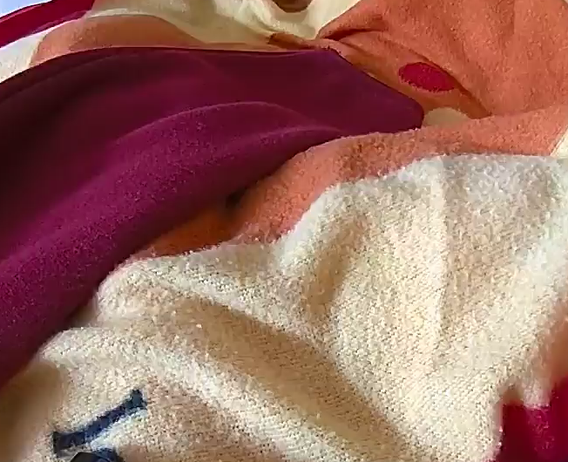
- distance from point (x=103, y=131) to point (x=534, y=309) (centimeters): 13.5
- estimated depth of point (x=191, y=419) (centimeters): 9.7
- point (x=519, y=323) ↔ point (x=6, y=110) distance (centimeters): 16.5
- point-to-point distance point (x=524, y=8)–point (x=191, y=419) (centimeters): 23.7
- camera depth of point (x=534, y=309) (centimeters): 9.3
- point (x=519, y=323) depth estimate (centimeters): 9.2
